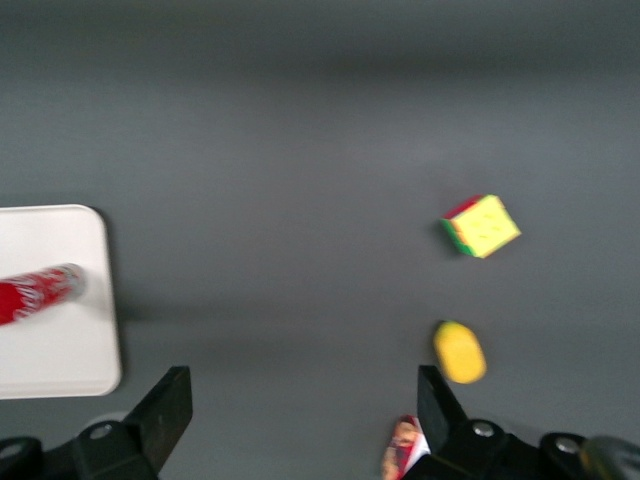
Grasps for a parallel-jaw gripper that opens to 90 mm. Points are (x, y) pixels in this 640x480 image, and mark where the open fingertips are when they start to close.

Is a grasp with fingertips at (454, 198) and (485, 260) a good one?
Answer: Yes

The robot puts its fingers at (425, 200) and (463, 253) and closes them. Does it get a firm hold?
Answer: No

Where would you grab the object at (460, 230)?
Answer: [[467, 258], [486, 191]]

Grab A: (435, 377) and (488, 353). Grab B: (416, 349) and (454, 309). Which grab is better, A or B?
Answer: A

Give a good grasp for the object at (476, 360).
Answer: [[431, 357], [479, 341]]

